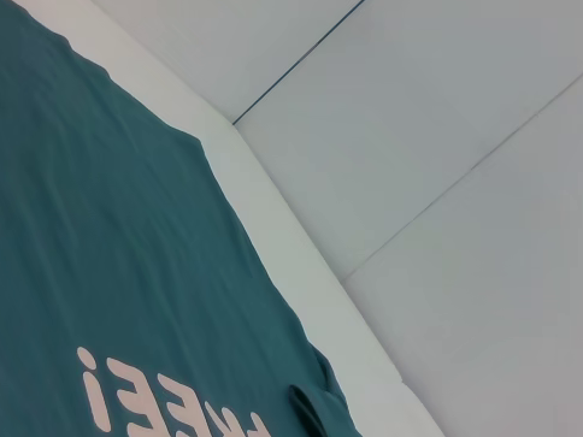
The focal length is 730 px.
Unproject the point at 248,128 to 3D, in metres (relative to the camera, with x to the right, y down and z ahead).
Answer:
(-0.074, -0.156, 1.265)

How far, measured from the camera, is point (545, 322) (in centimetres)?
92.5

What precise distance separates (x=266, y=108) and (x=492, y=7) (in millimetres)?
393

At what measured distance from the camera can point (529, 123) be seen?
3.324 ft

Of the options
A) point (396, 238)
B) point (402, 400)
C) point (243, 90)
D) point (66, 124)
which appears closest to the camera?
point (66, 124)

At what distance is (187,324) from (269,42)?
0.793 m

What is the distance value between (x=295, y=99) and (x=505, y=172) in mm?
386

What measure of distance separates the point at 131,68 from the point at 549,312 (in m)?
0.608

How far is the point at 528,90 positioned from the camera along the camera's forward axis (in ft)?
3.364

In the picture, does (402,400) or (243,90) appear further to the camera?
(243,90)

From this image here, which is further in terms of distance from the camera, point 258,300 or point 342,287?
point 342,287

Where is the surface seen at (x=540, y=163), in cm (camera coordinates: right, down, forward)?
(33.1, -7.4, 99.0)

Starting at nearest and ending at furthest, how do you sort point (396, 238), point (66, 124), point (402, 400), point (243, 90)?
point (66, 124), point (402, 400), point (396, 238), point (243, 90)

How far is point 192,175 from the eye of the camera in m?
0.779

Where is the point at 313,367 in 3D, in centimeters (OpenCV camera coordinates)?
(2.0, 13.1, 64.2)

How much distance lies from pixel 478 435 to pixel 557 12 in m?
0.580

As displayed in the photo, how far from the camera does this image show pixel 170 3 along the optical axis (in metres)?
1.071

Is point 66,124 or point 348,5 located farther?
point 348,5

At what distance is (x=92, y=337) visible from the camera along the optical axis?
0.378 metres

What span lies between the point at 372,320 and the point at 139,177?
51.1 centimetres

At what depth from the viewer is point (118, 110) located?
2.382 ft

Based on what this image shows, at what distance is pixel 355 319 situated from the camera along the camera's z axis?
0.979 m

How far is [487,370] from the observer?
0.938 meters
